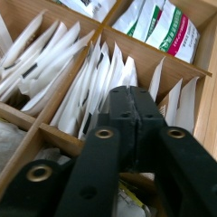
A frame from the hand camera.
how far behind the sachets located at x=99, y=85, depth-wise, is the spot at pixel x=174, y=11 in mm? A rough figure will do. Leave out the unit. 54
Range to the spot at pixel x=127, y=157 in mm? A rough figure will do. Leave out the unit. 83
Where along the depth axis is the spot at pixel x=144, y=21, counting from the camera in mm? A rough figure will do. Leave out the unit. 139
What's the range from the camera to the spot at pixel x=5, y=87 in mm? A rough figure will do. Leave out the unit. 102
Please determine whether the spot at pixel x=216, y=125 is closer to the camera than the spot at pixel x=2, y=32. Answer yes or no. Yes.
